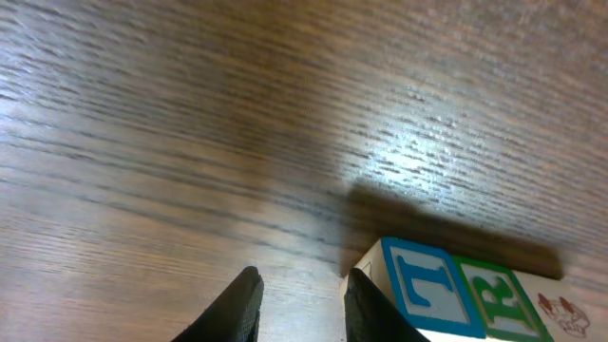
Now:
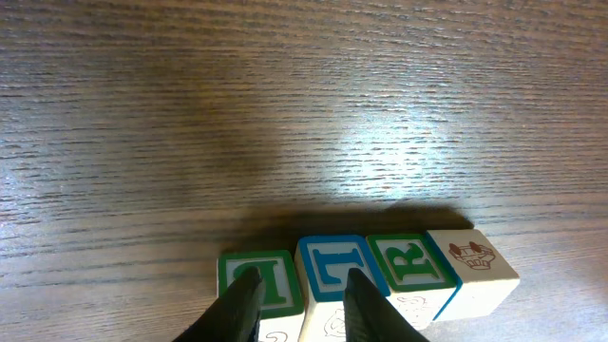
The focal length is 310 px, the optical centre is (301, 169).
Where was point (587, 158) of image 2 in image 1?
out of view
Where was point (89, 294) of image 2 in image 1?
[156, 233]
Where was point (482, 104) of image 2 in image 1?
out of view
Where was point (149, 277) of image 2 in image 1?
[231, 235]
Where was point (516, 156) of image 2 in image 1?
out of view
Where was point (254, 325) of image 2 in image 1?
on the gripper
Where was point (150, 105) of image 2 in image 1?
[373, 29]
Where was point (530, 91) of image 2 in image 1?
out of view
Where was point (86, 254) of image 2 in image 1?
[181, 187]
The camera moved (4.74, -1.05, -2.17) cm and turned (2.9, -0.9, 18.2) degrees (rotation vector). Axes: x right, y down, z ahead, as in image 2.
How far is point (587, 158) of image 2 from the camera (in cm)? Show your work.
Same point in image 1: out of view, so can't triangulate
Estimated depth ≈ 13.8 cm
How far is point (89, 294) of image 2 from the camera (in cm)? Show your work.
Same point in image 1: (156, 233)
Lens distortion: small
Without the rotation = (156, 233) rotated by (-2.9, 0.9, -18.2) degrees = (190, 291)
Disparity in x = 190 - 89 = 101 px
Pixels from centre = 190 - 301 = -111 px
Depth = (focal length · move right - pixels from centre · move ahead) / disparity = (310 · 4.74 - (-111) · (-2.17)) / 101 = (1469.4 - 240.87) / 101 = 1228.53 / 101 = 12.2 cm
